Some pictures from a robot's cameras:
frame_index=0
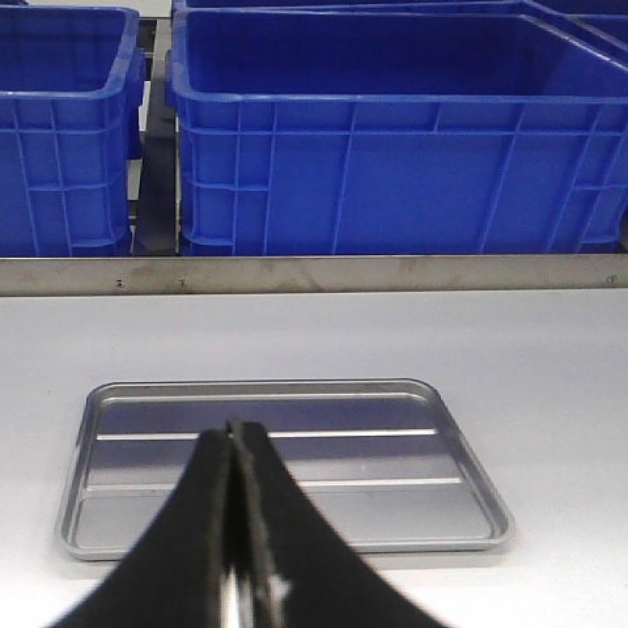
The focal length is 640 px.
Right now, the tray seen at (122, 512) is 25.3 centimeters from the gripper tips.
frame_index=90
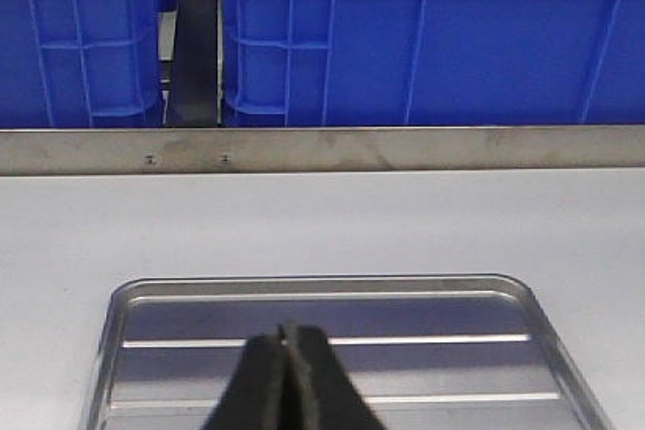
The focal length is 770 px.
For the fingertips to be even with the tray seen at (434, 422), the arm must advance 19.9 centimeters.
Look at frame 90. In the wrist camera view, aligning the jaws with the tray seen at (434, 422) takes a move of 7.1 centimeters to the right and 16.1 centimeters down.
